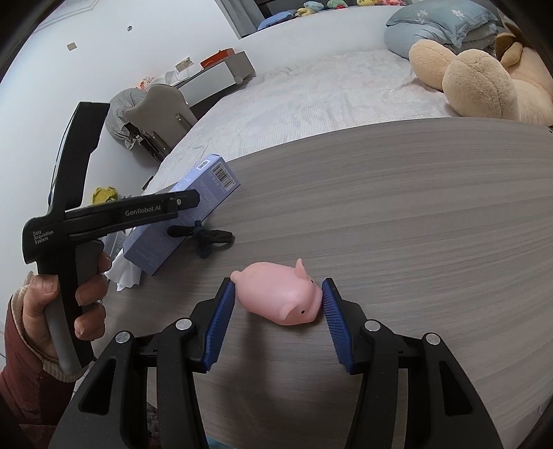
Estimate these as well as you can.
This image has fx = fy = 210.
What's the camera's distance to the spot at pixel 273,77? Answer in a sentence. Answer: The spot at pixel 273,77 is at a depth of 109.3 cm.
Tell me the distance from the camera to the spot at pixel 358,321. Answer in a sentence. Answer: The depth of the spot at pixel 358,321 is 7.8 cm.
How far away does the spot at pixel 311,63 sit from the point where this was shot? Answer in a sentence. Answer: The depth of the spot at pixel 311,63 is 106.2 cm.
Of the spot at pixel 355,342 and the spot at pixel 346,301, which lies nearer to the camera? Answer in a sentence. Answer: Depth-wise, of the spot at pixel 355,342 and the spot at pixel 346,301, the nearer is the spot at pixel 355,342.
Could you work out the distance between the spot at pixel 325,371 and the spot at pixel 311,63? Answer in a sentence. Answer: The straight-line distance between the spot at pixel 325,371 and the spot at pixel 311,63 is 157.4 cm.
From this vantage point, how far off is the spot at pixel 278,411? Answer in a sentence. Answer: From the look of it, the spot at pixel 278,411 is 9.3 cm from the camera.
